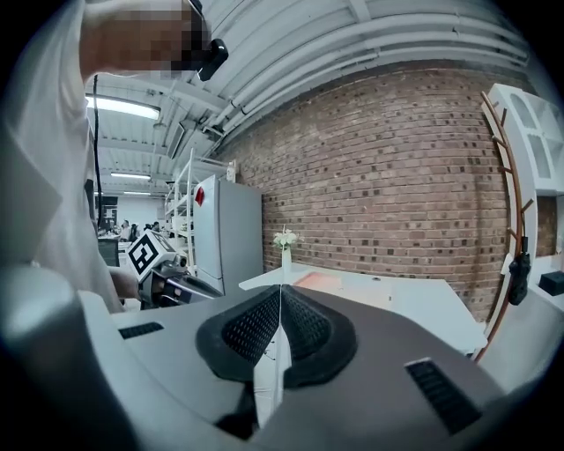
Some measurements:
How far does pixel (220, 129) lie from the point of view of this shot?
176.7 centimeters
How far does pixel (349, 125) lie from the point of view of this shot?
90.7 centimeters
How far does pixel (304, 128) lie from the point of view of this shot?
117.1 centimeters
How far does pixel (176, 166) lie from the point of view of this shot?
279.3 centimeters
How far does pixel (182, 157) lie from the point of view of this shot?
239.4 centimeters
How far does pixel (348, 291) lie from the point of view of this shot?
65.2 centimeters
